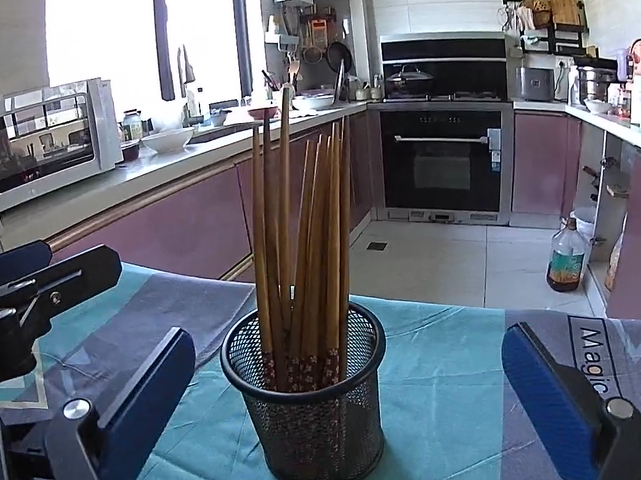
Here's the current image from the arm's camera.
The real-world width of the oven is close to 0.81 m.
In camera coordinates, the oven has a depth of 2.25 m.
From the lens, the microwave is about 0.65 m away.
